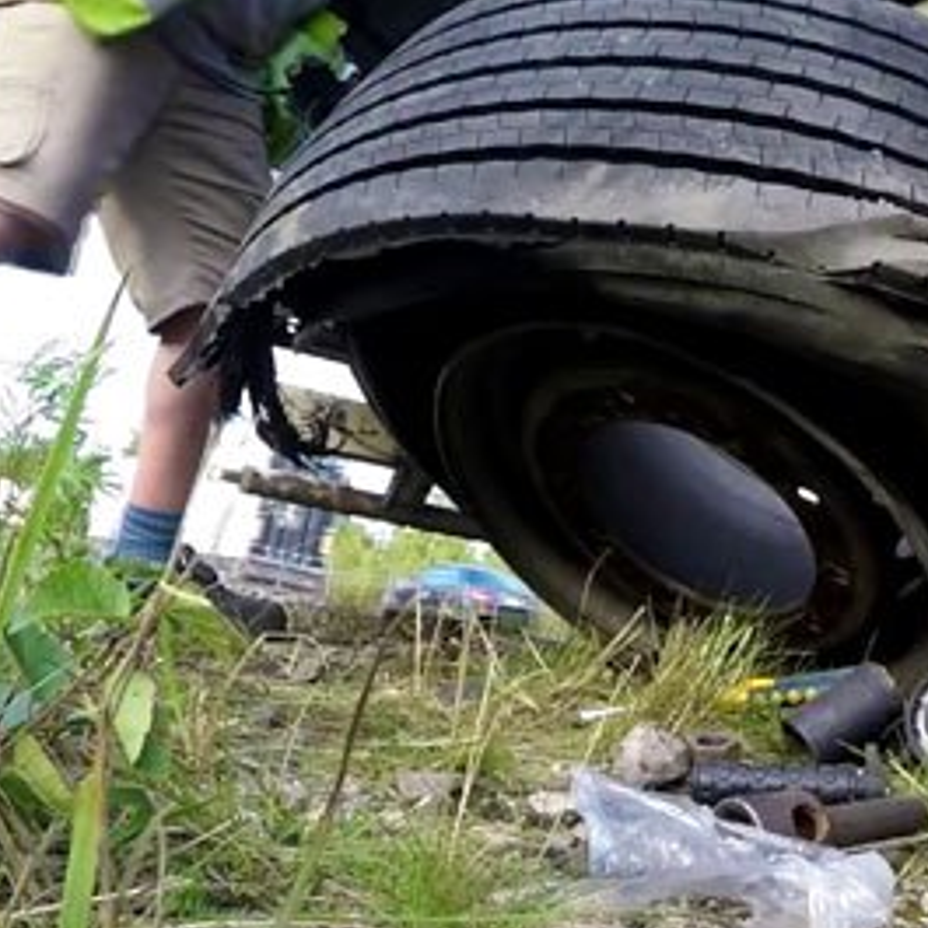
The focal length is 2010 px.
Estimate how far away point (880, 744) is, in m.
1.804
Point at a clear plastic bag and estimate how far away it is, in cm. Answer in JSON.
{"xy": [730, 870], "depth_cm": 145.5}
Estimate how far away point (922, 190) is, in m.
1.500
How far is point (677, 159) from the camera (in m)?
1.531
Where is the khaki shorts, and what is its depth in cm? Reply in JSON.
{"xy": [106, 138], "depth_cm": 244.8}
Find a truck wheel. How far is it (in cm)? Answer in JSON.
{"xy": [863, 180], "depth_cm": 150.0}
